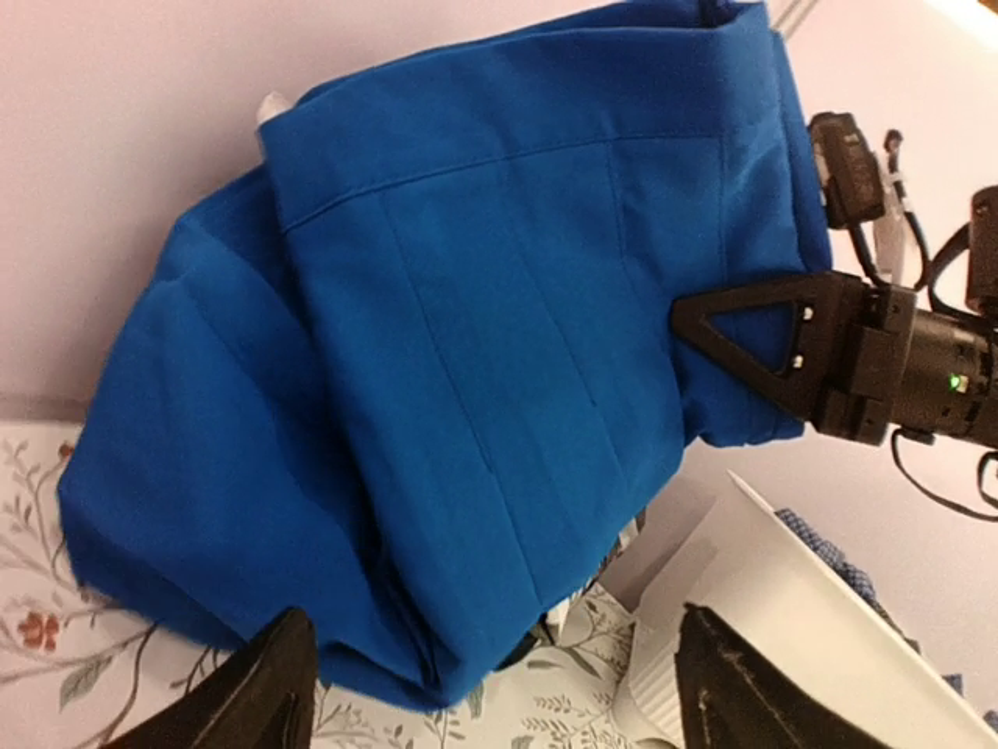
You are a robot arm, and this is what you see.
In its own frame, the gripper should go toward the blue cloth near (396,394) by 3.2 cm to the left and 0.6 cm up.
The camera sees the blue cloth near (396,394) at a depth of 17.0 cm.
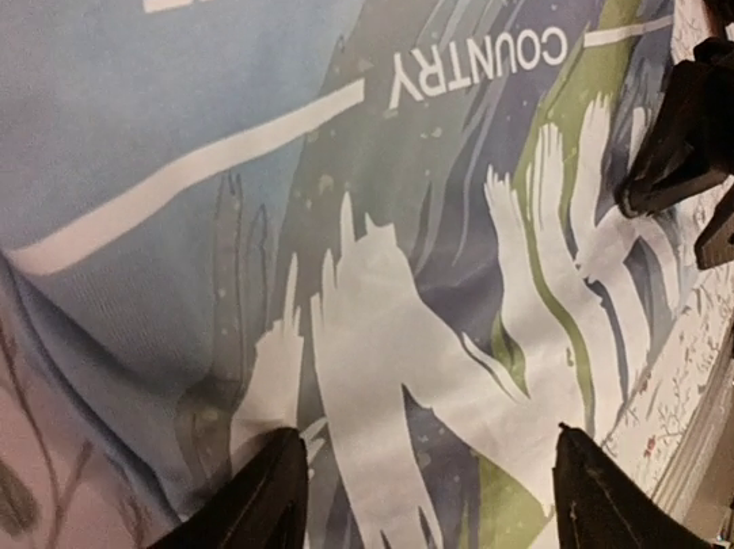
In its own frame, the gripper should go toward the cloth near (320,138) by 2.5 cm to the left and 5.9 cm up.
The camera sees the cloth near (320,138) at a depth of 10.3 cm.
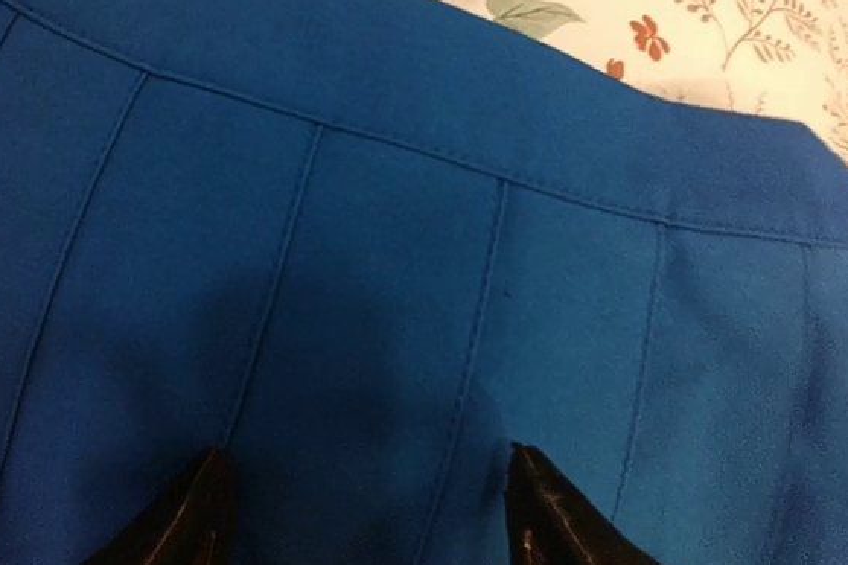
In its own frame, the gripper should go toward the blue cloth near (312,223) by 1.2 cm to the left and 3.8 cm up.
The camera sees the blue cloth near (312,223) at a depth of 10.8 cm.
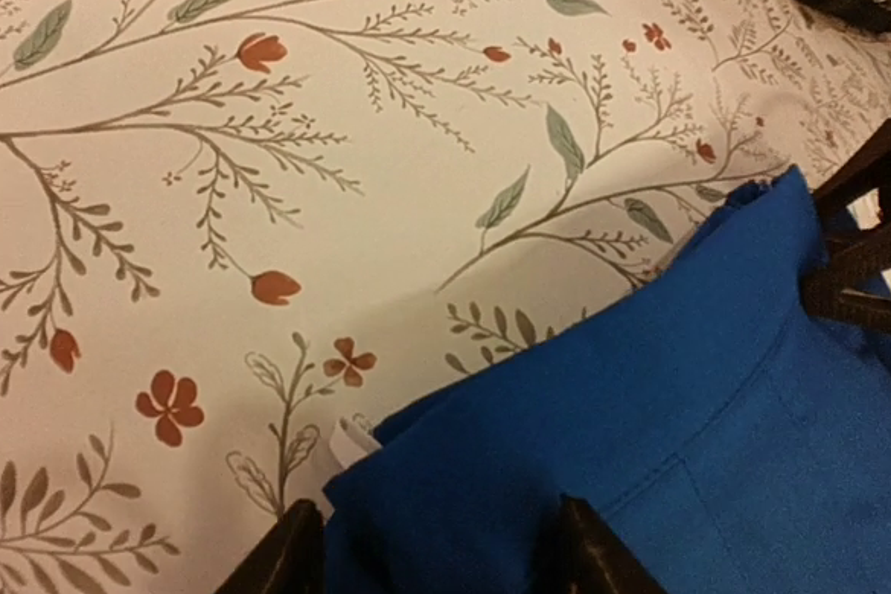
The camera sees the blue cloth near (744,434) at a depth of 13.5 cm.
